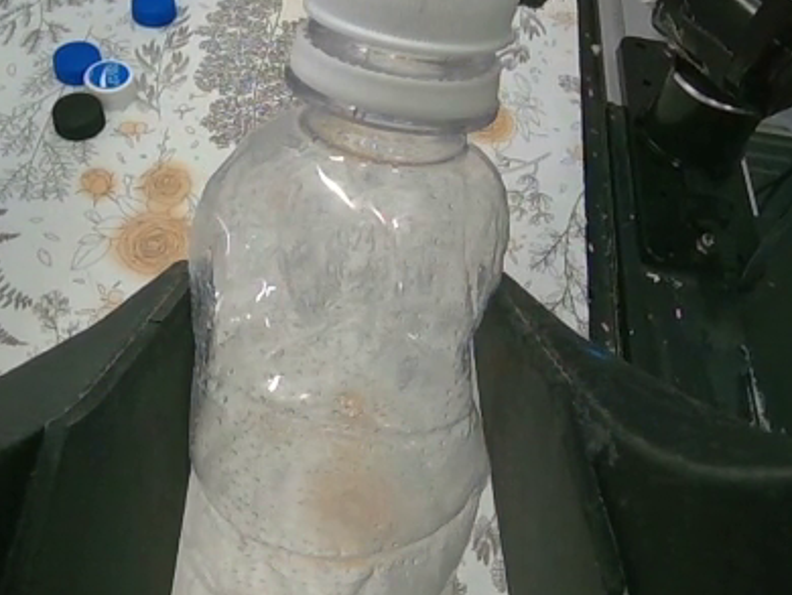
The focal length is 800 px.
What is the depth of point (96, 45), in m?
0.53
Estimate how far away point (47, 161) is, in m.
0.46
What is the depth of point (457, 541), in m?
0.14
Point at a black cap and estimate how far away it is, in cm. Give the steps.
Position in the image: (78, 110)
Edge pixels: (53, 116), (104, 116)
Size in pixels = 104 − 53 = 51 px
Actual size ≈ 2.9 cm
Depth = focal length × actual size ÷ size in pixels = 800 × 2.9 ÷ 51 = 45.5 cm
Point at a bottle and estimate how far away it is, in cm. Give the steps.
Position in the image: (350, 236)
Edge pixels: (192, 277), (486, 298)
Size in pixels = √((486 − 192)² + (298 − 277)²) = 295 px
Actual size ≈ 4.6 cm
Depth = focal length × actual size ÷ size in pixels = 800 × 4.6 ÷ 295 = 12.5 cm
